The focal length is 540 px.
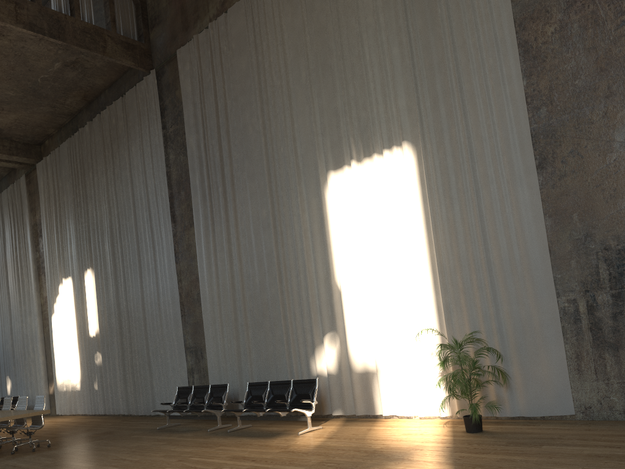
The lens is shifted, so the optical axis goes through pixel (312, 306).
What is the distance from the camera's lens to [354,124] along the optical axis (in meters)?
9.28

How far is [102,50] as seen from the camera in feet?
41.8

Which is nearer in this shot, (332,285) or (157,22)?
(332,285)

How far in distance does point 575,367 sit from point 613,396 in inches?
21.9

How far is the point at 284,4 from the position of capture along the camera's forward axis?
405 inches

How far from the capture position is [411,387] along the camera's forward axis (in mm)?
8672

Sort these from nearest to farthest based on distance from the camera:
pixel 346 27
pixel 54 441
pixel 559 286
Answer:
pixel 559 286
pixel 346 27
pixel 54 441

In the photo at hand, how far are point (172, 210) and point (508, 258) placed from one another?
8.69m

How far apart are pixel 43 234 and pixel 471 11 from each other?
15.7m

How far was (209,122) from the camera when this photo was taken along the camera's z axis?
39.3 ft

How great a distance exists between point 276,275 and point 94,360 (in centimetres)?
831

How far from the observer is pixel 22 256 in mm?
19557

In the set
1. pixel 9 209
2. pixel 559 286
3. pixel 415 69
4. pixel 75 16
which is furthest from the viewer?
pixel 9 209

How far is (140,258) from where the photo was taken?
46.4ft

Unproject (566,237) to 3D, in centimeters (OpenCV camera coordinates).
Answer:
(338, -93, 713)

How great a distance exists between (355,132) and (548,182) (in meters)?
3.43

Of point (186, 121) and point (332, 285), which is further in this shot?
point (186, 121)

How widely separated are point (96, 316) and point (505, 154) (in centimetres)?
1259

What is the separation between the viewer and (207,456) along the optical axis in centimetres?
761

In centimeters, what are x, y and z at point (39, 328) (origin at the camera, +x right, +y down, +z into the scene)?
(-959, 74, 1884)

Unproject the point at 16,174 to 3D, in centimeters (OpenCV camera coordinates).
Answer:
(-1120, -501, 2028)

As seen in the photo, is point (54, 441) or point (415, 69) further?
point (54, 441)

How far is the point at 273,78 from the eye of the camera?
10593mm
